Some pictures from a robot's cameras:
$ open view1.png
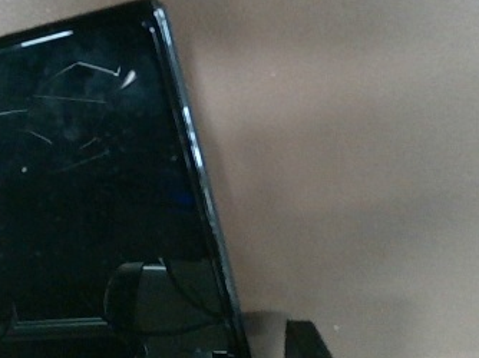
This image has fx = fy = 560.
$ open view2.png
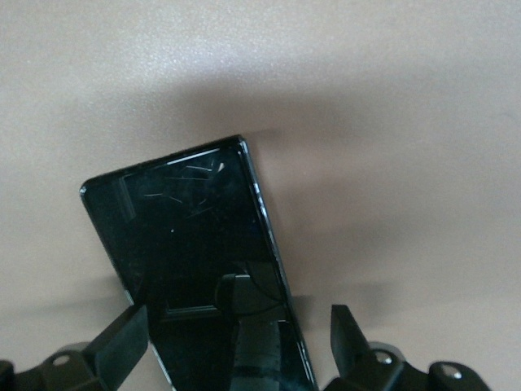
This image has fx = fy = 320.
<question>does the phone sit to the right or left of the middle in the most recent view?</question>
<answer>Left</answer>
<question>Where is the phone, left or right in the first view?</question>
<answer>Left</answer>
